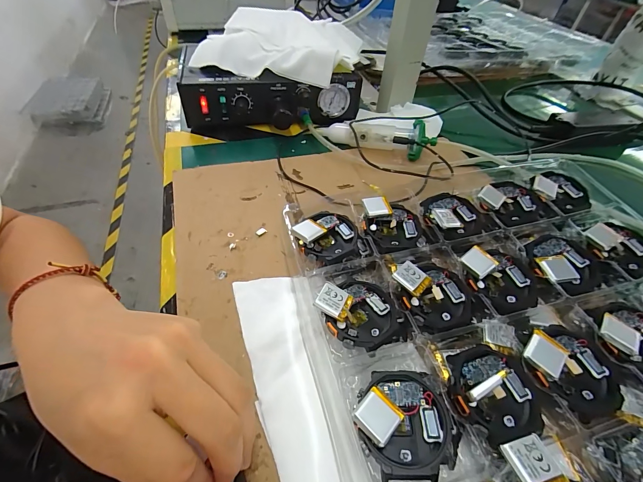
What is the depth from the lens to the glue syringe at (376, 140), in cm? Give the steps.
Opposite edges: (320, 135), (437, 140)
Real size across the line of sight ≈ 14.7 cm
Size in the image = sqrt((437 - 320)^2 + (140 - 135)^2) = 117 px
Focal length ≈ 320 px
Depth = focal length * real size / size in the image = 320 * 14.7 / 117 = 40.2 cm
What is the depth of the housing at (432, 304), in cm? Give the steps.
Opposite edges: (398, 298), (471, 298)
Real size across the line of sight ≈ 5.3 cm
Size in the image = 471 - 398 = 73 px
Depth = focal length * real size / size in the image = 320 * 5.3 / 73 = 23.2 cm
